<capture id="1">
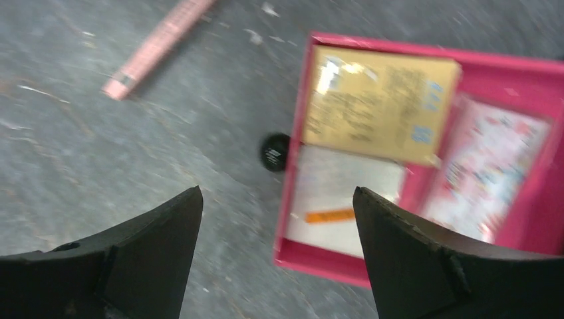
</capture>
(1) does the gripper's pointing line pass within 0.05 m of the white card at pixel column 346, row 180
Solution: nope
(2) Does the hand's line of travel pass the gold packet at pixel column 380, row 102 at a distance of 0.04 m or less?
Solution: nope
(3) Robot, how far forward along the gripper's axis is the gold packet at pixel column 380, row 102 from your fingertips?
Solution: 0.066 m
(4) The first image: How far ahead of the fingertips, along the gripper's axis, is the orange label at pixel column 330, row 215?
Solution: 0.027 m
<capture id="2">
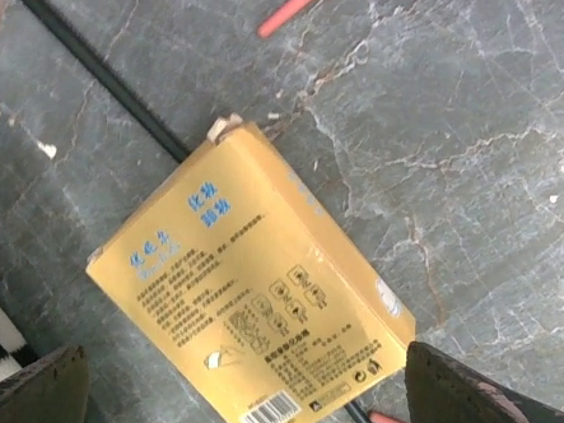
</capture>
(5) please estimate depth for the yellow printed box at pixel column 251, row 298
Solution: 0.167 m
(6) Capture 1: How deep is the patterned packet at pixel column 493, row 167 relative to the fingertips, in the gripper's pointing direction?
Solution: 0.041 m
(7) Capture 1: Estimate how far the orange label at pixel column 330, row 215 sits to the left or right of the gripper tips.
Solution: 0.040 m to the right
